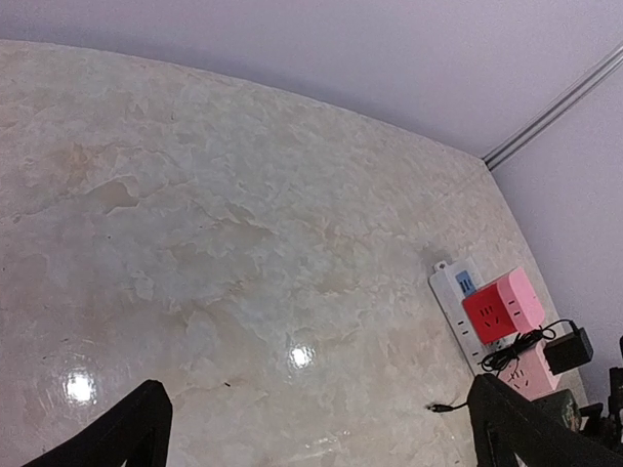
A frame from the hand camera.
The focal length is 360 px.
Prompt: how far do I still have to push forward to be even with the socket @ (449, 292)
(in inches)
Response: Around 10.4 in forward.

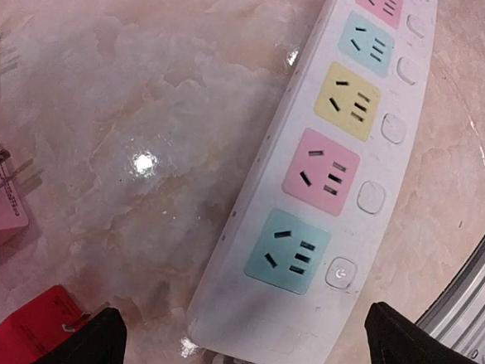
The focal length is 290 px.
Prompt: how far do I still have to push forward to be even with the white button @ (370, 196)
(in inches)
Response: Around 2.4 in forward.

